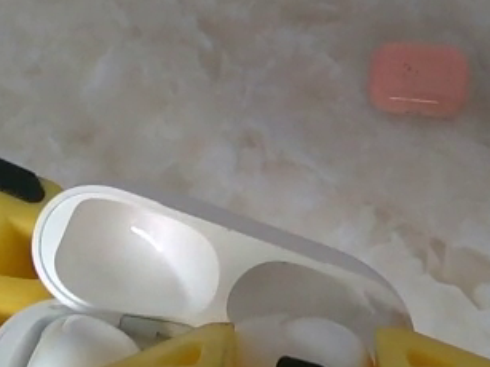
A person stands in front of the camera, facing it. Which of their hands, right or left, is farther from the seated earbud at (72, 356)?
left
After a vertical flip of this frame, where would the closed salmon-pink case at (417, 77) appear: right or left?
right
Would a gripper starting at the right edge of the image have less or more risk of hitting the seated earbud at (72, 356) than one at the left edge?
less
